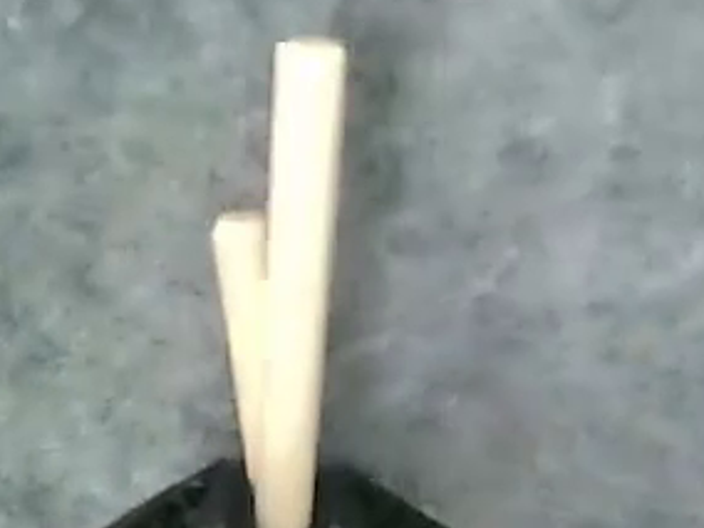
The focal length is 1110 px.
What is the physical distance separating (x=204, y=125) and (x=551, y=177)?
33 mm

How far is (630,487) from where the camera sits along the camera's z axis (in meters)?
0.12

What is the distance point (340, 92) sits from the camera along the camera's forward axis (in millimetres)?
99

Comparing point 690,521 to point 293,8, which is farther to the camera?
point 690,521

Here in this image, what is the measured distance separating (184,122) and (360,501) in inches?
1.64

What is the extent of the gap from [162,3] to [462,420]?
0.05m

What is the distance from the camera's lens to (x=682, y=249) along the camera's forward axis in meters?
0.11

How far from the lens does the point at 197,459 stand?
0.385 feet

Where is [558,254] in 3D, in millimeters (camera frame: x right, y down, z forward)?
(20, -1, 109)

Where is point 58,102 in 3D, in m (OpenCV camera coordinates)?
(-0.027, -0.015, 0.103)

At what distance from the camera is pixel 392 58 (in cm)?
10.2

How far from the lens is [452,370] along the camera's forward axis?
114 mm

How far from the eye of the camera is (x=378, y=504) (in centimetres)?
11.3

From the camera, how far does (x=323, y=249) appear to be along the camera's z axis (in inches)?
4.05

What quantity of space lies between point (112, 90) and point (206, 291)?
21 mm

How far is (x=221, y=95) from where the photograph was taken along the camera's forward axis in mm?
103

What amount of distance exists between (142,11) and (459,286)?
0.04 m

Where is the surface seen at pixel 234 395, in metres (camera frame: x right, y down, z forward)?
(-0.012, 0.014, 0.114)
